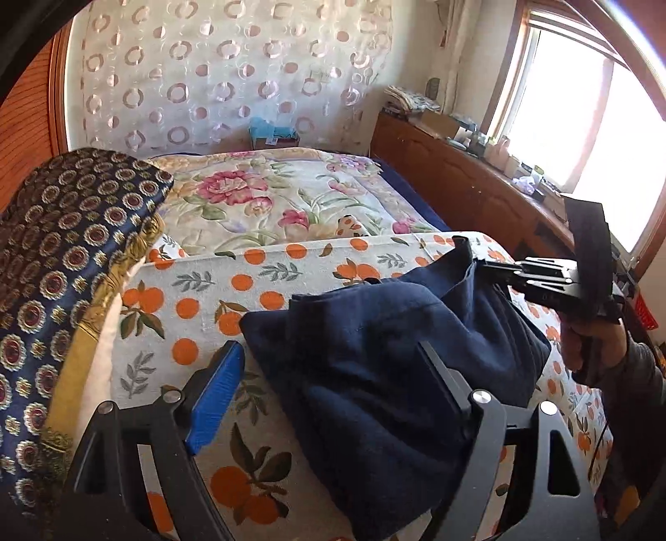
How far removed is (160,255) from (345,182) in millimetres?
818

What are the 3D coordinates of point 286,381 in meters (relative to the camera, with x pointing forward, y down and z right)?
(0.144, 0.061, -0.025)

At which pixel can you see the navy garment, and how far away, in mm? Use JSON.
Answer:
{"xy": [374, 354], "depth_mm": 140}

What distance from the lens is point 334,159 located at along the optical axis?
46.52 inches

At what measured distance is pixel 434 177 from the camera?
1485mm

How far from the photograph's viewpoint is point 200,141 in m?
1.455

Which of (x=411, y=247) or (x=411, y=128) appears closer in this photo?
(x=411, y=247)

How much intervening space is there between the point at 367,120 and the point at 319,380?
7.113 ft

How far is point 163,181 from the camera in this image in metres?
0.149

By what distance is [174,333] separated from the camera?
16.1 centimetres

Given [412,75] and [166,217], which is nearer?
[166,217]

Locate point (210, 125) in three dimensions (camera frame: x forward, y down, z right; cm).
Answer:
(141.0, -106.8, -80.7)

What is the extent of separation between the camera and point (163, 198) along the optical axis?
0.499 ft

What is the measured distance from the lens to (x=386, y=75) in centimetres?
152.3

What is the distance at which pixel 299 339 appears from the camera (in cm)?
14.3

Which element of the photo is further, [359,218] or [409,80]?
[409,80]

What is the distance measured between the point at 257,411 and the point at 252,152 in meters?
1.208

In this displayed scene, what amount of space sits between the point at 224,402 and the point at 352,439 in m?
0.065
